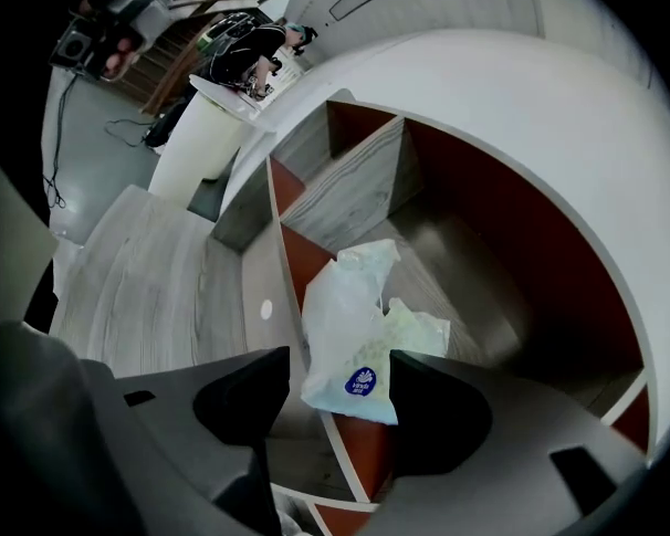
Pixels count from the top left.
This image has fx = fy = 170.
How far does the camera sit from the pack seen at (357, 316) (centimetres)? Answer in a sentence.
Along the camera's viewing axis, the pack seen at (357, 316) is 9.9 centimetres out.
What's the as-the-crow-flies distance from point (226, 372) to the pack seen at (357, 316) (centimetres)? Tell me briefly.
Straight-line distance, point (226, 372) to the pack seen at (357, 316): 7.4 centimetres.
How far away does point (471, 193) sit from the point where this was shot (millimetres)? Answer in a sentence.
Point (471, 193) is at a depth of 145 millimetres.
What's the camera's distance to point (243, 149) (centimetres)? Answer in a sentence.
From the lens, point (243, 149) is about 150.9 centimetres away.
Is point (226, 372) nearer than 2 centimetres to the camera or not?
No.
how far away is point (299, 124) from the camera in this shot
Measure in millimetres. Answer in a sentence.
The distance from the camera to point (299, 124) is 340 millimetres.
